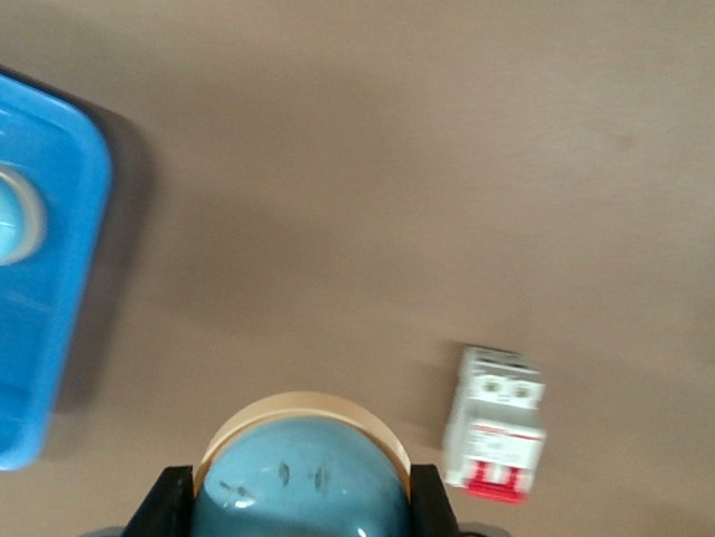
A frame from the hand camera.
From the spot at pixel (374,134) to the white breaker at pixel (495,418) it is 7 inches.
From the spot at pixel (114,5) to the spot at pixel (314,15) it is 5 inches.
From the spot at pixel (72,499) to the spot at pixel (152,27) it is 14 inches.
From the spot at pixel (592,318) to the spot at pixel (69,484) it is 15 inches.
